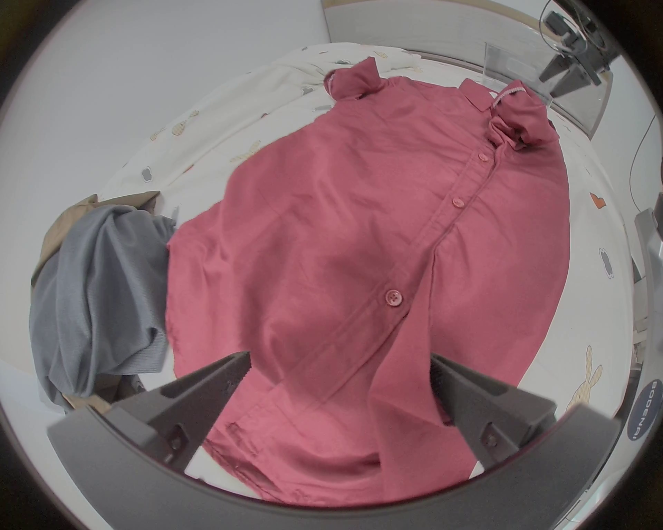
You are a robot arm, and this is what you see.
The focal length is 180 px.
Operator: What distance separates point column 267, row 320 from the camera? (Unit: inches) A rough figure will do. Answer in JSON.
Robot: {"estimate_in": 5}
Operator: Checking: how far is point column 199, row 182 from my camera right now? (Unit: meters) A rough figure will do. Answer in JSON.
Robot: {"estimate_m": 0.24}
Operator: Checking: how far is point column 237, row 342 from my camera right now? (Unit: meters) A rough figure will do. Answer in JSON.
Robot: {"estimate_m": 0.11}
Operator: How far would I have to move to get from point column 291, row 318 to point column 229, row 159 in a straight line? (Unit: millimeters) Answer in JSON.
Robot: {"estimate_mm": 297}
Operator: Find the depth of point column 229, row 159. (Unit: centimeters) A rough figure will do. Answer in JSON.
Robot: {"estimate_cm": 26}
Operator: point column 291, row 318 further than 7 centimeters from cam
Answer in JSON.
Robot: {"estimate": true}
